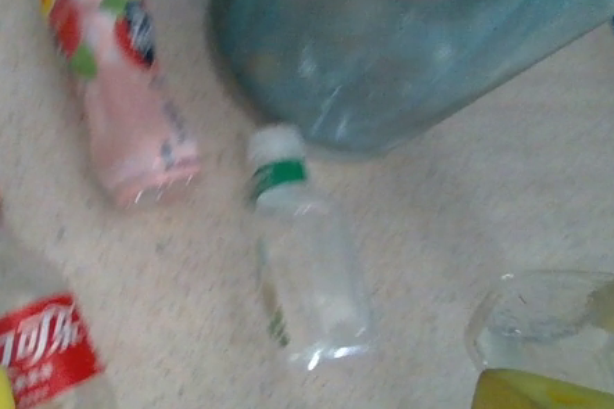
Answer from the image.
Q1. To line up the gripper with the red-labelled bottle at (32, 344), which way, left or right, should the red-labelled bottle at (32, 344) be moved in the camera's view?
A1. Right.

Q2. Does the left half of the photo contain more or less of the bin at (413, 4) than the right half?
A2. Less.

